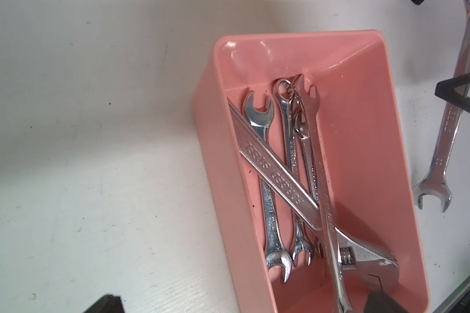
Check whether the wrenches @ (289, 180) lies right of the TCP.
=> yes
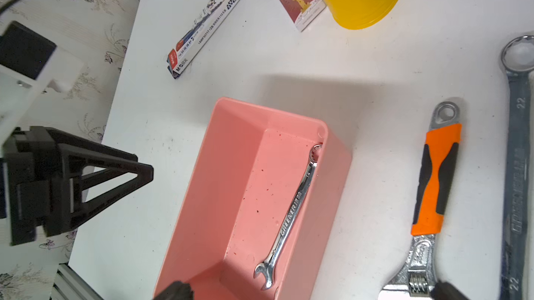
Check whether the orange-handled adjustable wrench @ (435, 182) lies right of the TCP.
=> yes
